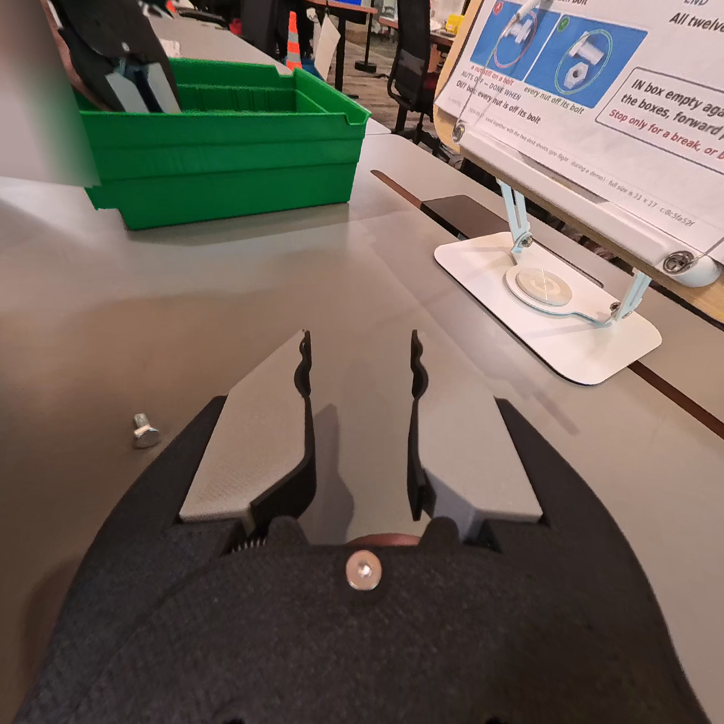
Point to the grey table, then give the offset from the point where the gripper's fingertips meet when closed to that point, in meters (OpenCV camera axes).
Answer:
[235, 313], offset (-0.111, -0.028, 0.114)

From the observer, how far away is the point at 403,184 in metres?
0.492

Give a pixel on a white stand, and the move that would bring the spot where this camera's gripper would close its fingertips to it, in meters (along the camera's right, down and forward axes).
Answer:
(548, 305), offset (0.200, -0.046, 0.172)

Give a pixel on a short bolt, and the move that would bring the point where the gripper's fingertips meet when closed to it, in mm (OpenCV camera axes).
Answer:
(146, 431), offset (-129, 56, 29)

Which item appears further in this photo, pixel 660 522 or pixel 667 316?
pixel 667 316

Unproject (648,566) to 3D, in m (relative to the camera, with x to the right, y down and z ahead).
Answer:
(0.174, 0.124, 0.184)

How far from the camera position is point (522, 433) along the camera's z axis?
81 millimetres

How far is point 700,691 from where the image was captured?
152 millimetres

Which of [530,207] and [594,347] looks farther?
[530,207]

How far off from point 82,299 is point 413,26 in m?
2.911

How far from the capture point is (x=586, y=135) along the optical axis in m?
0.200

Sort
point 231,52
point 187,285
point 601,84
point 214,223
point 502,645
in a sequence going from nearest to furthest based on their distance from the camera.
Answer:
1. point 502,645
2. point 601,84
3. point 187,285
4. point 214,223
5. point 231,52

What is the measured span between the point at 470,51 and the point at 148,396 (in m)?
0.375

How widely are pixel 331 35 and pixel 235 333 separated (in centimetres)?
453.7

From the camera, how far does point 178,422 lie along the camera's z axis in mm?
200

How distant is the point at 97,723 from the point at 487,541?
62 mm

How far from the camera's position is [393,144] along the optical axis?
0.608 metres

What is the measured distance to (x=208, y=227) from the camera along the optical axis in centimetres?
34.1

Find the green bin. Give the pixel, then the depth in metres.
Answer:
[235,157], 0.309 metres

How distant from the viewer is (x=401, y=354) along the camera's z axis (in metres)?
0.264

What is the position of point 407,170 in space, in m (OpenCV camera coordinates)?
(0.080, -0.336, 0.533)
